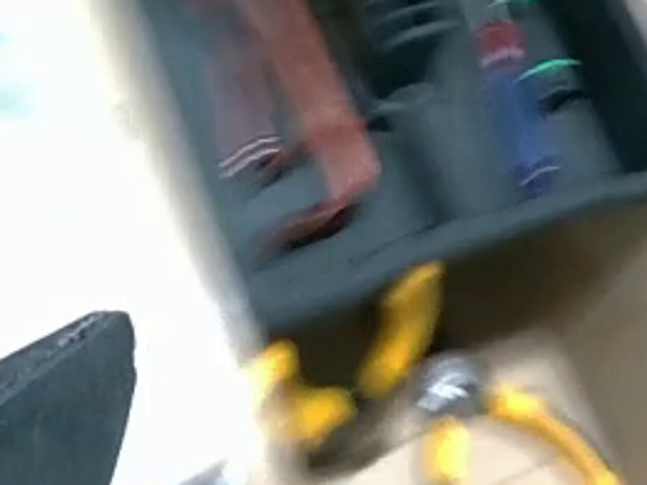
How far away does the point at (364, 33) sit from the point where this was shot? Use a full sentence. Seen from the camera, the point at (364, 33) lies at a depth of 354 millimetres.
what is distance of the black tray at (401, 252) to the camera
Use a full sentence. The camera depth at the black tray at (401, 252) is 309 millimetres.
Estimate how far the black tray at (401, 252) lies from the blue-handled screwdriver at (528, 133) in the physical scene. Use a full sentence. The straight-line distance between the blue-handled screwdriver at (528, 133) and the black tray at (401, 252) is 114 millimetres.
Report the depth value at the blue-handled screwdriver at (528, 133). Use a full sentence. The camera is separated from the blue-handled screwdriver at (528, 133) by 393 millimetres.
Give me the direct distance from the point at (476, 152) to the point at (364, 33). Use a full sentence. The point at (476, 152) and the point at (364, 33) are 69 millimetres apart.
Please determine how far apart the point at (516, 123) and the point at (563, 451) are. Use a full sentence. Going straight from the point at (516, 123) to the point at (563, 451) covers 183 millimetres.
